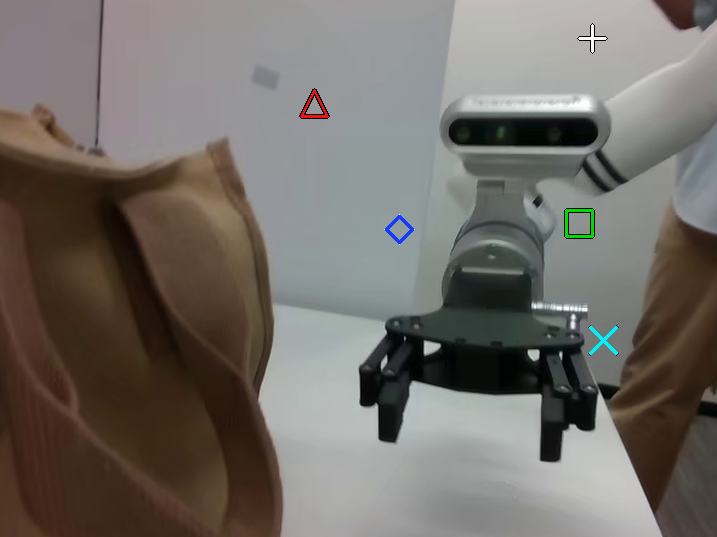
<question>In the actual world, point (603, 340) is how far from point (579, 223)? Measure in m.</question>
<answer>0.39</answer>
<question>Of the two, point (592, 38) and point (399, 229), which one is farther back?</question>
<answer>point (592, 38)</answer>
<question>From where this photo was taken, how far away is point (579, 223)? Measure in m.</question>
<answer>2.25</answer>
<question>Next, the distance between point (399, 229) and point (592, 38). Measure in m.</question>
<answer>1.31</answer>
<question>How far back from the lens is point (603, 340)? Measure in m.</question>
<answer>2.36</answer>
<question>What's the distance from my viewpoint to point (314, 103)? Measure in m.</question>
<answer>0.85</answer>
